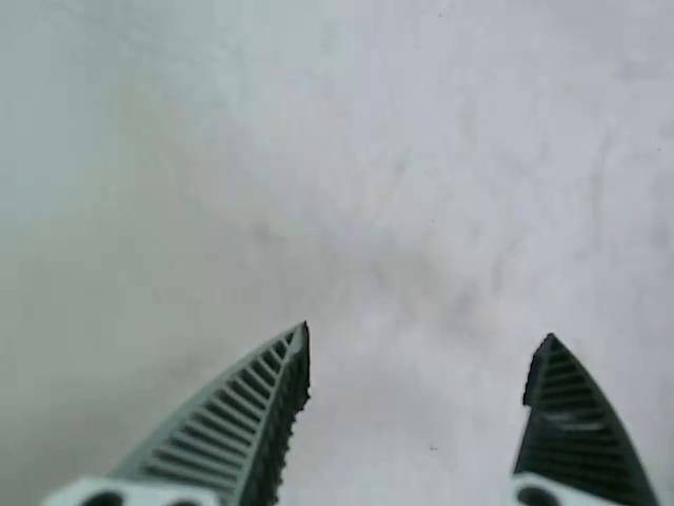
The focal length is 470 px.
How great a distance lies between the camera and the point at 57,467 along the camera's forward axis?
16.3 centimetres

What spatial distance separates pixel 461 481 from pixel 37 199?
0.177 meters

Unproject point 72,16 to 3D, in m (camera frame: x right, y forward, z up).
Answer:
(-0.102, 0.182, 0.091)

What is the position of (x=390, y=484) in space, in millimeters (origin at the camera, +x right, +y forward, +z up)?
(16, 153, -74)

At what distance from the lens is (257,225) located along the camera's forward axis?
166 mm

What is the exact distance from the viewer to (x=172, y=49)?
17.6 centimetres

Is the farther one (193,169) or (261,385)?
(193,169)

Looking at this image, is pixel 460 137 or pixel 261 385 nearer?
pixel 261 385

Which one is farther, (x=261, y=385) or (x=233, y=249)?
(x=233, y=249)

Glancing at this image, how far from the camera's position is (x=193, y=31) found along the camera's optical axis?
6.93 inches

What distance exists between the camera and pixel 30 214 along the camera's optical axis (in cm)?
17.4

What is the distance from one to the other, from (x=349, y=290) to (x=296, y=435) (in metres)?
0.051

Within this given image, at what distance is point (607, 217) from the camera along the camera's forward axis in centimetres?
15.6

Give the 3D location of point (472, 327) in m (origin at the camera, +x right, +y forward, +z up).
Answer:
(0.044, 0.156, -0.024)

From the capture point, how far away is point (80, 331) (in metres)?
0.168

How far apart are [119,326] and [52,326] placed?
2.5 centimetres

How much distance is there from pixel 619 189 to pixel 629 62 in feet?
0.144

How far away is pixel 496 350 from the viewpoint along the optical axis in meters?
0.155

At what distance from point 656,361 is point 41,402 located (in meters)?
0.206

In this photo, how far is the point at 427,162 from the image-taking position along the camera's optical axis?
0.163 meters
